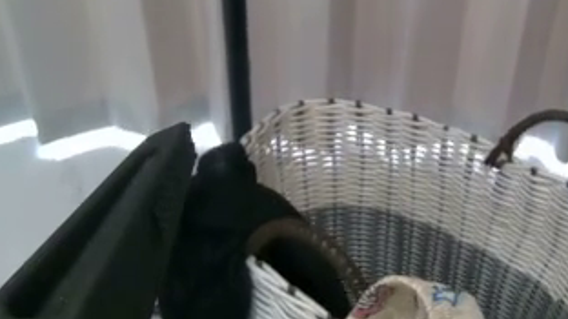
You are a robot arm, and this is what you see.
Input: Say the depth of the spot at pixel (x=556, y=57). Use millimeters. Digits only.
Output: 1077
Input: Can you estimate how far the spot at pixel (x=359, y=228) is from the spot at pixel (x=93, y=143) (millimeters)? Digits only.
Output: 737
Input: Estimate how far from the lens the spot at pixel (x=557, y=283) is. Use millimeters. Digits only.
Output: 600
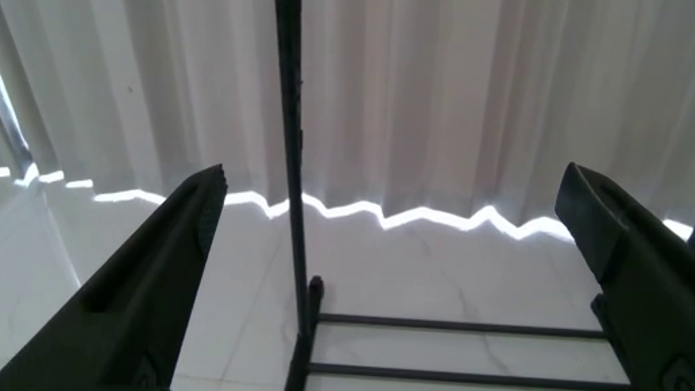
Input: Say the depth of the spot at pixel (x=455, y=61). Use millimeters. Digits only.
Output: 1105
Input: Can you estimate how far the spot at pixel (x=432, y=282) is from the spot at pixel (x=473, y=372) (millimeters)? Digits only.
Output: 271
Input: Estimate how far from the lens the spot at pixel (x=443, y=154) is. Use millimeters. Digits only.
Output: 1232
